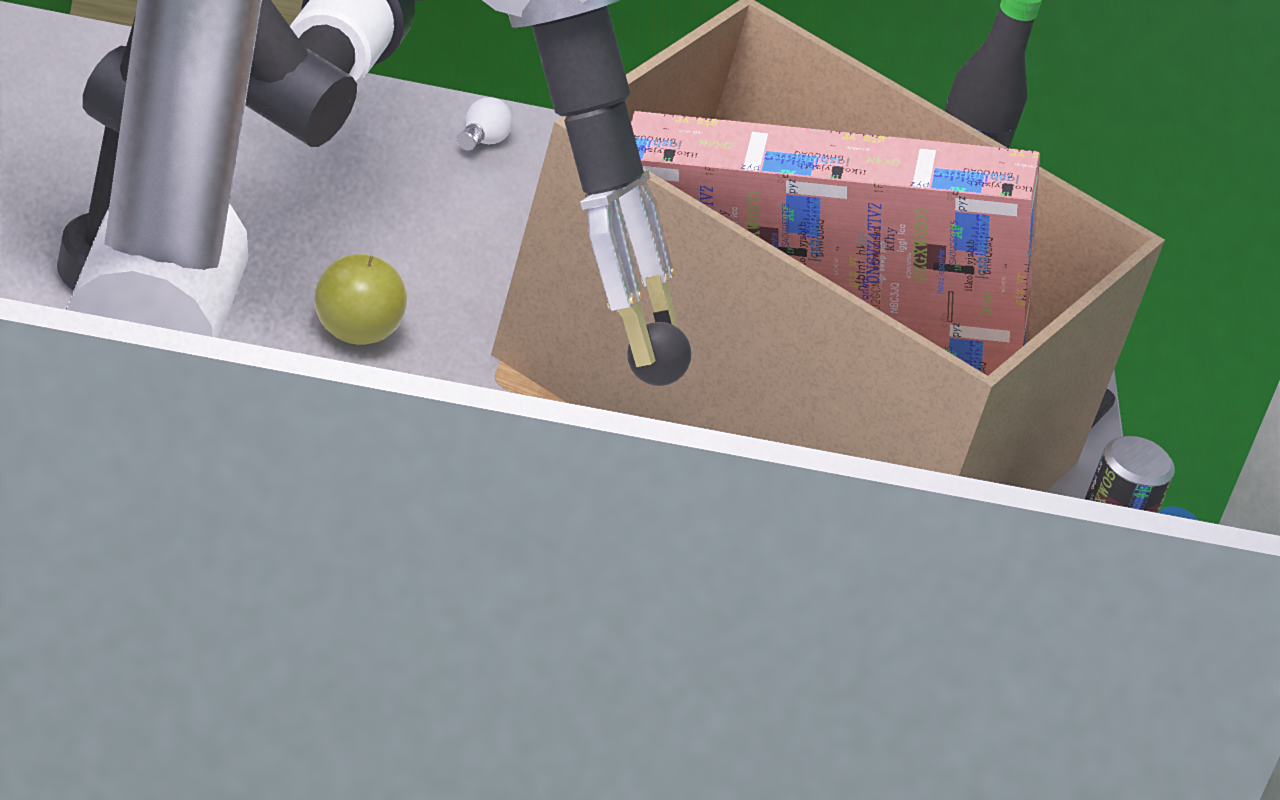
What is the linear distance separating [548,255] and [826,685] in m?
0.499

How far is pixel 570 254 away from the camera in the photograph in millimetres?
3088

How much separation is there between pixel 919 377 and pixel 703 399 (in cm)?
19.4

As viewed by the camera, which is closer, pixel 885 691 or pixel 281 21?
pixel 885 691

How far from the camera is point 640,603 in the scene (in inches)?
106.24

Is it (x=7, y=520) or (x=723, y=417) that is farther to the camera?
(x=723, y=417)

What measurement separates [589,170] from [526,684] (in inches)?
13.33

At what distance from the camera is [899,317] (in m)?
3.084

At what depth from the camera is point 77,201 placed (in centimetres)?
320.4

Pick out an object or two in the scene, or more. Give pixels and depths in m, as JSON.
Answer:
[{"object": "ball", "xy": [666, 355], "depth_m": 2.793}]

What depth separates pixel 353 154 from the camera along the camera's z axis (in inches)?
131.21

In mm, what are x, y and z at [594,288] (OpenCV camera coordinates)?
(-33, -82, 3089)

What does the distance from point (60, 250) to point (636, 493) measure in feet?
2.176

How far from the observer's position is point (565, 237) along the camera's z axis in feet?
10.117

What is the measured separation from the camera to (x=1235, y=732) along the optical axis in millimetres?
2767

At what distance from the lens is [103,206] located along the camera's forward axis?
3.080 meters

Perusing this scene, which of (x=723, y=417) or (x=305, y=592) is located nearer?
(x=305, y=592)

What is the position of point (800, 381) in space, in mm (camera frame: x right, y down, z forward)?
(115, -13, 3016)
